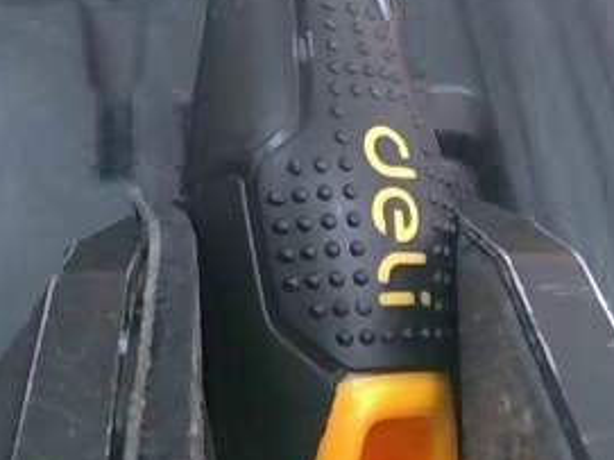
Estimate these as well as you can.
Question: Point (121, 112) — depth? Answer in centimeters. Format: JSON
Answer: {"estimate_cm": 16.6}

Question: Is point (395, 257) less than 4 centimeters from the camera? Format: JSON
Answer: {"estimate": false}

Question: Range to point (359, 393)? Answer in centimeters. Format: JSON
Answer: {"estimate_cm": 7.8}

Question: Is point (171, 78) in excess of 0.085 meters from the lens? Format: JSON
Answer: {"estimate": true}

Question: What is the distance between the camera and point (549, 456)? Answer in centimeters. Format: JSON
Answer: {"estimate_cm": 6.4}

